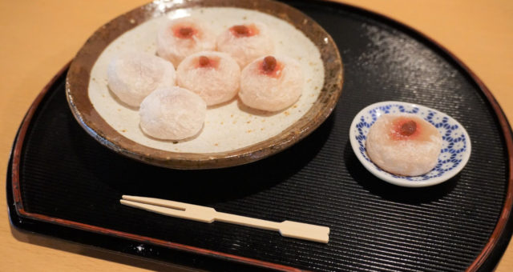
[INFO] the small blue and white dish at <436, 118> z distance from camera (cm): 33.4
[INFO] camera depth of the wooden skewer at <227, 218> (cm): 29.2
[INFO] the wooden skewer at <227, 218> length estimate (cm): 12.8
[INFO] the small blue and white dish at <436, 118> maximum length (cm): 8.0
